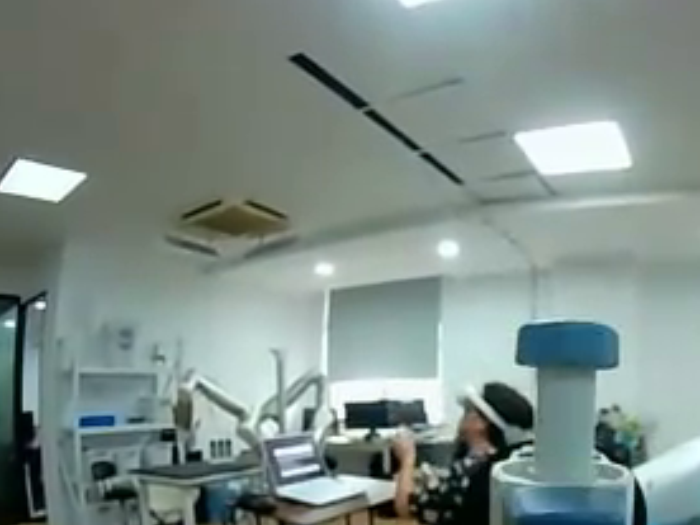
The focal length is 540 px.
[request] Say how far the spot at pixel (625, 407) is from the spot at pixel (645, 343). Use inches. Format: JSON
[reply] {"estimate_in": 25.6}
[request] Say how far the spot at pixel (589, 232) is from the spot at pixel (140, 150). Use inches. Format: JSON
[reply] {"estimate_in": 136.2}
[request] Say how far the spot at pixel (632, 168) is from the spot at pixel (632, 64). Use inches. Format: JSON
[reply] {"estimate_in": 47.9}
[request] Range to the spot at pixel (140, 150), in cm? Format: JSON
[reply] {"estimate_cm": 316.5}
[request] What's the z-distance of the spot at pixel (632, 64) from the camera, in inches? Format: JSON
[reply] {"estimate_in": 83.6}
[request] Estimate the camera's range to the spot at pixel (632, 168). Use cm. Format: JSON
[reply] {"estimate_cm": 314.6}
